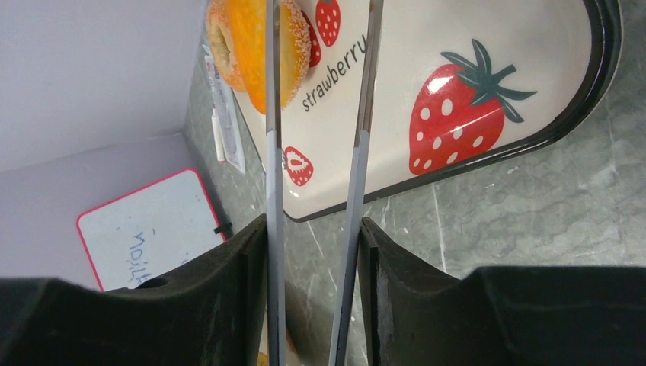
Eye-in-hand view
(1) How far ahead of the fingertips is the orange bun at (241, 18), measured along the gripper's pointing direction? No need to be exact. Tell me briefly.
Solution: Still 18 cm.
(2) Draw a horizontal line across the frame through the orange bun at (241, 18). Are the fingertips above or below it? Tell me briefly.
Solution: In the frame, the fingertips are below the orange bun at (241, 18).
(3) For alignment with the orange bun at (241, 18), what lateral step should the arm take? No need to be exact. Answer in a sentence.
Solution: My estimate is 6 cm left.
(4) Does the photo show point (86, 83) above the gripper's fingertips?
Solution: Yes.
